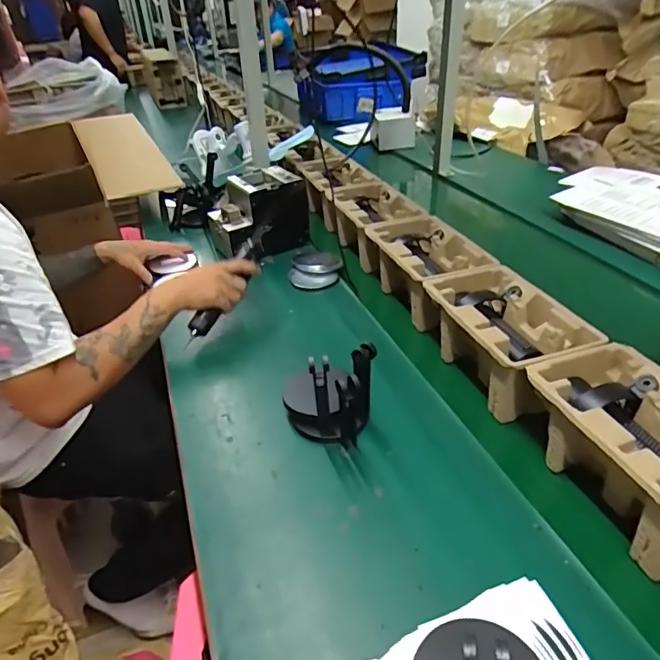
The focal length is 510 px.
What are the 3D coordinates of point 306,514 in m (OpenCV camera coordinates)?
(-0.026, 0.202, 0.555)

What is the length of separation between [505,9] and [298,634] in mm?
2387

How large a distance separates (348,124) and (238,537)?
5.811ft

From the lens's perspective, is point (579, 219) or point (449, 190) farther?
point (449, 190)

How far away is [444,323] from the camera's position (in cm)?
73.2

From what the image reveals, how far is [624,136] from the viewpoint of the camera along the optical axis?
75.67 inches

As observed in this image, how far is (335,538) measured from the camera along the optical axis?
20.76 inches

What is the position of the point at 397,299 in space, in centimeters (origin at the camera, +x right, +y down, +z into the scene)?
(12.1, -5.4, 90.7)

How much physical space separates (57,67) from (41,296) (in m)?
1.937

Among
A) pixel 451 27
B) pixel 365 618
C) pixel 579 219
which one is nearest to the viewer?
pixel 365 618

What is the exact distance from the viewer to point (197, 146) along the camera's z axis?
1561 millimetres

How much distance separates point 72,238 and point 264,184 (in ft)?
1.618

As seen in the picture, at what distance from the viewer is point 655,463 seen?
0.460m

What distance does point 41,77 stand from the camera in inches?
84.01

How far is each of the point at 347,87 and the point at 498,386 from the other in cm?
174.1

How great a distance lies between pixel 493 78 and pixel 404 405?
2019 mm

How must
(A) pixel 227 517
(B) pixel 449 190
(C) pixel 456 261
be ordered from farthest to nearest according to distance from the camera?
(B) pixel 449 190
(C) pixel 456 261
(A) pixel 227 517

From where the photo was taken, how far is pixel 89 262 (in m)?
1.023

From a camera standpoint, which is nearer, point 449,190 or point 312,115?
point 449,190

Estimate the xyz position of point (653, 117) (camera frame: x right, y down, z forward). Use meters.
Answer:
(1.135, -0.747, 1.777)

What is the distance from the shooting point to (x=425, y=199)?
1650mm

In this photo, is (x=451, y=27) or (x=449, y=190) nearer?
(x=451, y=27)

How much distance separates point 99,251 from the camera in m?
1.027
